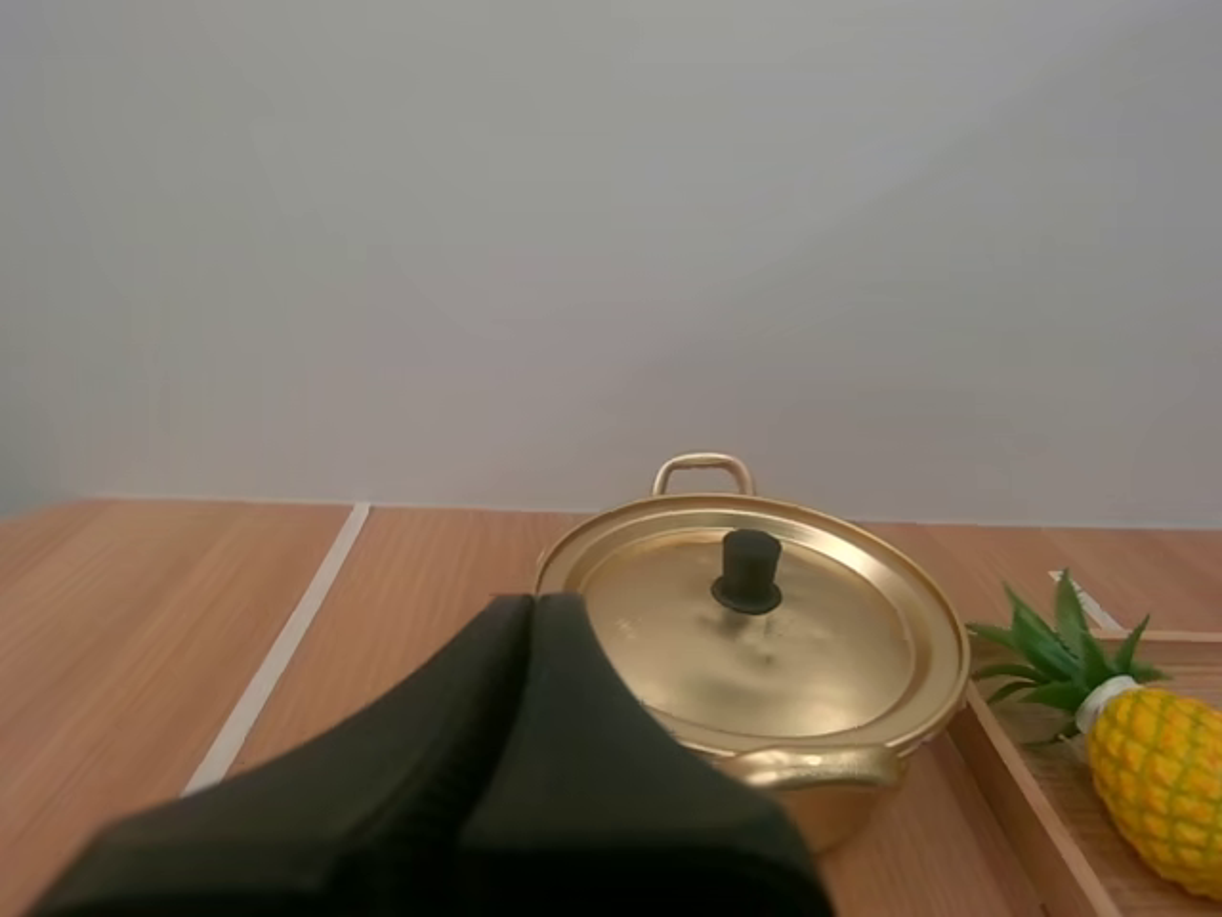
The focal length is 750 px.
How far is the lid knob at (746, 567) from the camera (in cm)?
29.3
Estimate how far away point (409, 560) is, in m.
0.443
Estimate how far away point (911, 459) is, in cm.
49.8
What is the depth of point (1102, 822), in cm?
28.8
